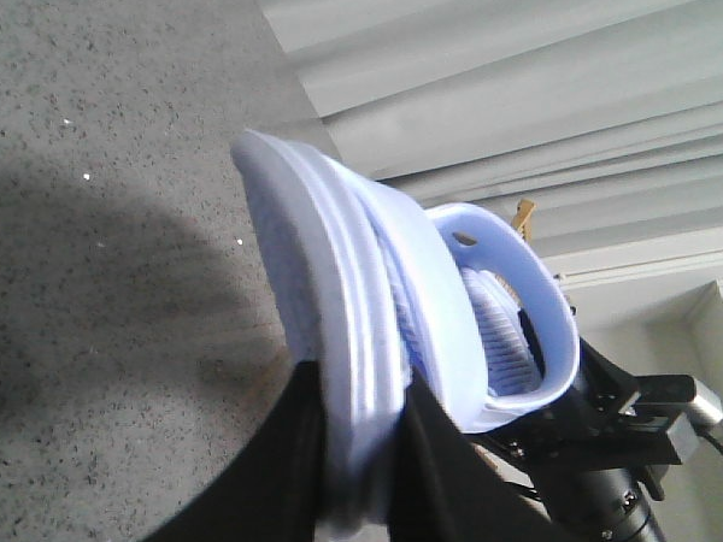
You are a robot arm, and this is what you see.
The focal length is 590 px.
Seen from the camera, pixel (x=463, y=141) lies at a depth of 87.3 centimeters.
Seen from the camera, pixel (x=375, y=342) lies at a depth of 9.6 centimeters.
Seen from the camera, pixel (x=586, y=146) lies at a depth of 90.3 centimeters.
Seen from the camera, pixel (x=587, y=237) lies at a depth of 119.8 centimeters.
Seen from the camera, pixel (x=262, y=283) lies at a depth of 49.2 centimeters.
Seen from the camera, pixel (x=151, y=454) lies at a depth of 30.9 centimeters.
